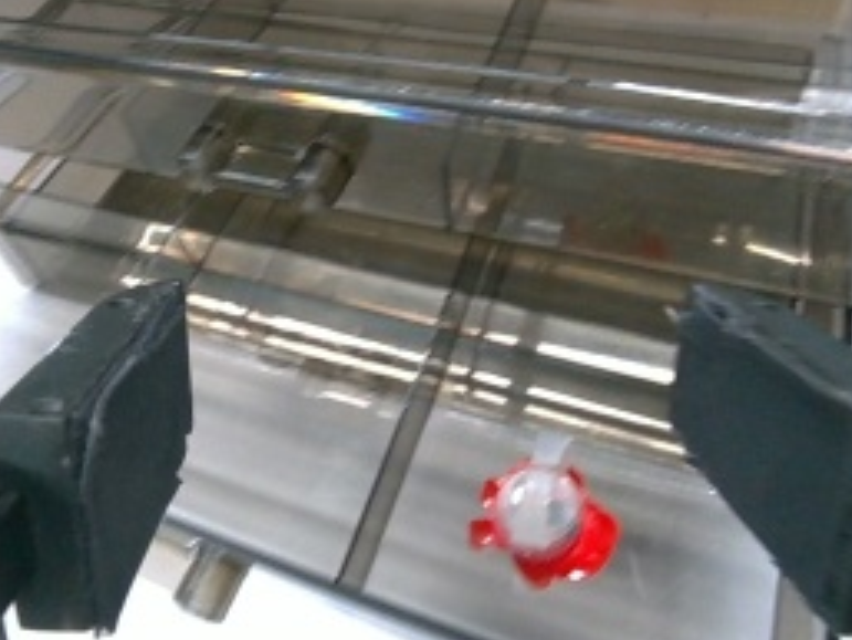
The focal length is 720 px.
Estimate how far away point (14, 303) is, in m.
0.25
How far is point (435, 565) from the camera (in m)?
0.17
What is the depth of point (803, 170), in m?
0.10
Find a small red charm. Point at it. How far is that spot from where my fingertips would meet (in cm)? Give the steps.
Where the fingertips would meet: at (427, 323), depth ≈ 11.2 cm
Small red charm: at (555, 528), depth ≈ 12.8 cm
Ahead = object depth - fingertip depth = 12.8 - 11.2 = 1.6 cm
Right of the fingertips ≈ 2.4 cm
Down from the fingertips ≈ 3.8 cm
Total distance = sqrt(ahead^2 + right^2 + down^2) = sqrt(1.6^2 + 2.4^2 + 3.8^2) = 4.8 cm
